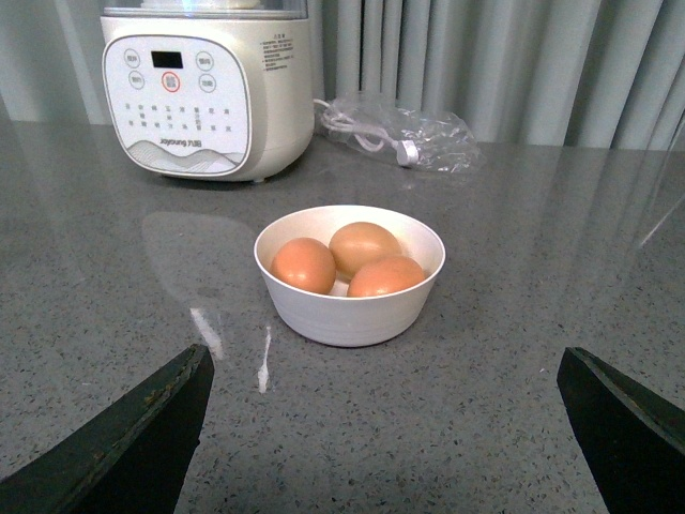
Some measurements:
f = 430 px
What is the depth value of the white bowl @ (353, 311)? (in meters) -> ~0.223 m
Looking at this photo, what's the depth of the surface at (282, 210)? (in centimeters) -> ~42.7 cm
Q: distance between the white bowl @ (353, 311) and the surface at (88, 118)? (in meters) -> ~0.731 m
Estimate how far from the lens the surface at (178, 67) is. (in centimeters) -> ~38.9 cm
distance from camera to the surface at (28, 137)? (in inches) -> ~26.2 in
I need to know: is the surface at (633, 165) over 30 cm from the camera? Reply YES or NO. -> YES
